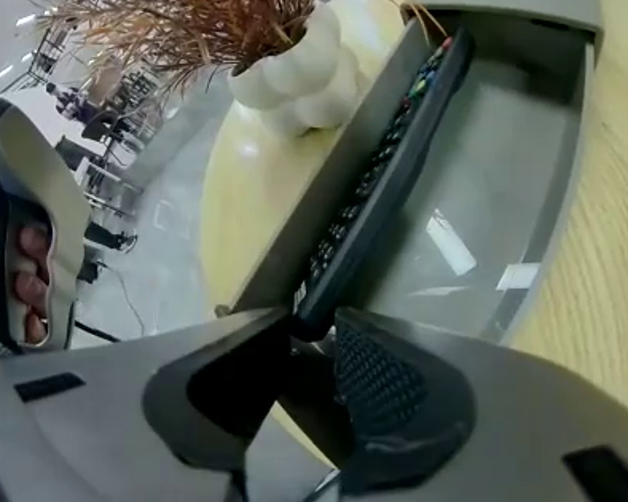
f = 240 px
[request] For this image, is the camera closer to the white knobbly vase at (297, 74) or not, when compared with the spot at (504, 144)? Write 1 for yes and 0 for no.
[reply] 0
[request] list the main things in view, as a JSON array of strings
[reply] ["gripper jaws", "black remote control", "grey drawer", "white bumpy vase", "dried reddish-brown plant", "wooden tabletop", "hand holding a handle"]
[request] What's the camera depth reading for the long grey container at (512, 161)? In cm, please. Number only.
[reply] 9.8
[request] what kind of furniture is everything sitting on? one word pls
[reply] Table
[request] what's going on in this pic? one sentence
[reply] A gripper with dark textured pads is at the end of a black remote control that lies along the side of an open grey drawer, with a white vase of dried plants next to it on a light wooden surface.
